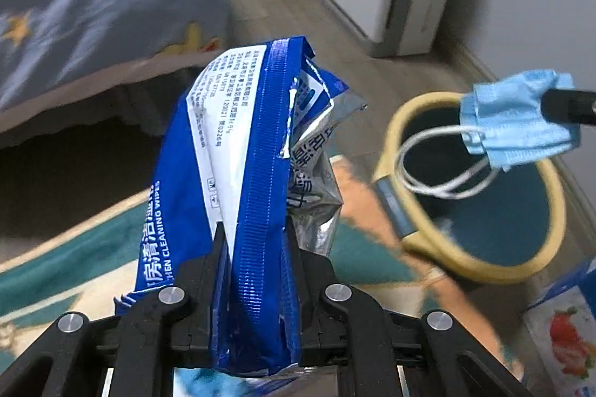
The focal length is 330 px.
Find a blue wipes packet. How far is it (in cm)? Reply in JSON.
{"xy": [245, 161], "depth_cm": 11.5}
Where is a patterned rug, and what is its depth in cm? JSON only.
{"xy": [2, 317], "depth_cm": 23.1}
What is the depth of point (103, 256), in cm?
28.5
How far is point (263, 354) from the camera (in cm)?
9.3
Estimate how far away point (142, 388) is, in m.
0.046
